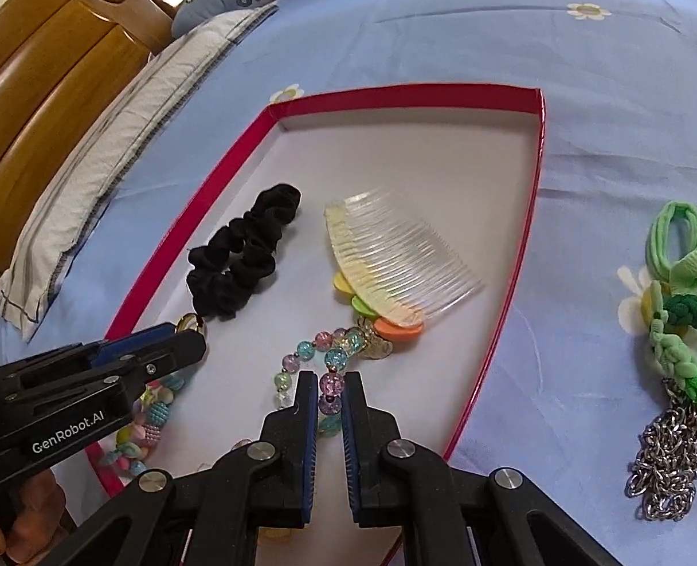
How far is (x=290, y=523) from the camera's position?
64 mm

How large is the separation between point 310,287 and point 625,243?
0.505 feet

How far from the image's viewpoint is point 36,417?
79 mm

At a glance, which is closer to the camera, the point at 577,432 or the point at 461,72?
the point at 577,432

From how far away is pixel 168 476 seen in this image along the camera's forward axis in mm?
63

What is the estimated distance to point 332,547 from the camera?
0.107 meters

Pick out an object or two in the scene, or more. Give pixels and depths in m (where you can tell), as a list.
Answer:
- pillow (117, 156): 0.421 m
- silver chain (673, 459)
- tray (484, 222): 0.154 m
- glass-bead bracelet (317, 356)

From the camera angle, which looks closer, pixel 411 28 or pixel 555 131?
pixel 555 131

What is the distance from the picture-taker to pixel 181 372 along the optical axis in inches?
7.24

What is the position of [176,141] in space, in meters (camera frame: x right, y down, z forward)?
(-0.215, -0.182, 0.386)

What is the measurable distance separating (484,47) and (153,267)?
299 mm

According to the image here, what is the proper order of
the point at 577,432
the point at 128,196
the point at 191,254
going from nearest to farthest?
1. the point at 577,432
2. the point at 191,254
3. the point at 128,196

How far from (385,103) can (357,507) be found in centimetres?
22.5

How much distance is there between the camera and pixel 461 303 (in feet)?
0.459

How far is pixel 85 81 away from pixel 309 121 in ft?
2.655

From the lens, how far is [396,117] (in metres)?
0.215

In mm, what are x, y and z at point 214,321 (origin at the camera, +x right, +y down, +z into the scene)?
(-78, 22, 194)

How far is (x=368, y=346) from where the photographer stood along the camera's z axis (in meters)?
0.146
